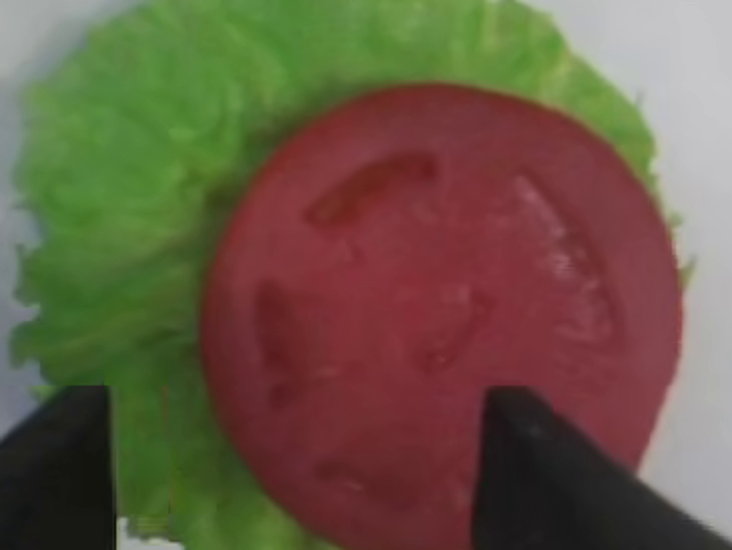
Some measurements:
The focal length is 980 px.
The point at 275,239 is at a depth of 15.8 cm.
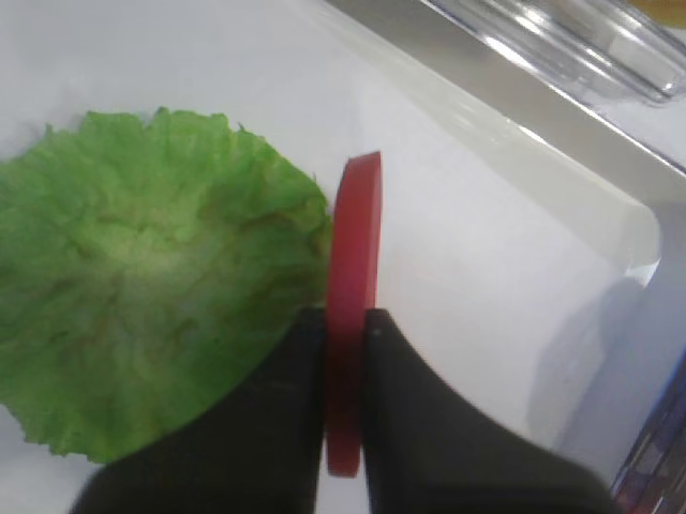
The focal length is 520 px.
The red tomato slice located at 355,245 is at a depth of 10.7 cm.
